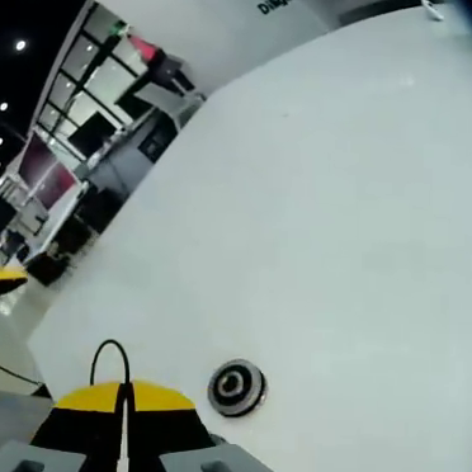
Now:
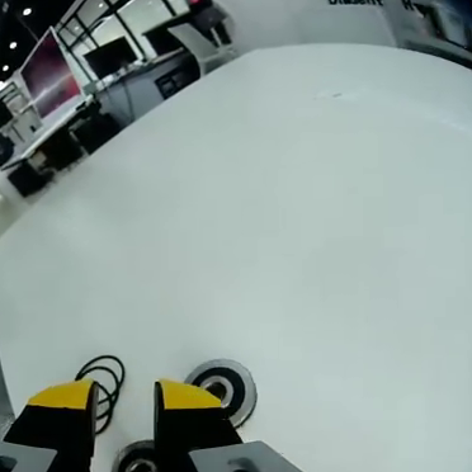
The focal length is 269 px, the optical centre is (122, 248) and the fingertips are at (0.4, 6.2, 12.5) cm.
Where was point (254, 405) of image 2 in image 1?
[262, 391]
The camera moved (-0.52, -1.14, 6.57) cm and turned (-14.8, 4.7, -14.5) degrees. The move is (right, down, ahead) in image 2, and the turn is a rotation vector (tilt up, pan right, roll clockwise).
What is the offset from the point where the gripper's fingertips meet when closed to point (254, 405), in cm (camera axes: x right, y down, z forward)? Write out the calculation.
Same point in image 1: (262, 391)
Lens distortion: large, but it mostly cancels out here
Without the rotation = (262, 391) rotated by (14.8, -4.7, 14.5) degrees = (196, 332)
Shift in y = 332 - 405 = -73 px
Pixels from centre = 332 - 248 = 84 px
Depth = (focal length * move down - pixels from centre * move ahead) / shift = (269 * (-1.14) - 84 * 6.57) / (-73) = (-306.66 - 551.88) / (-73) = -858.54 / (-73) = 11.8 cm
Right of the camera: about 7.3 cm
Down from the camera: about 8.7 cm
From the fingertips = (right, down, depth) - fingertips = (7.3, 8.7, 11.8) - (0.4, 6.2, 12.5) = (6.9, 2.5, -0.7) cm
Would closing now pinch that exact spot? no
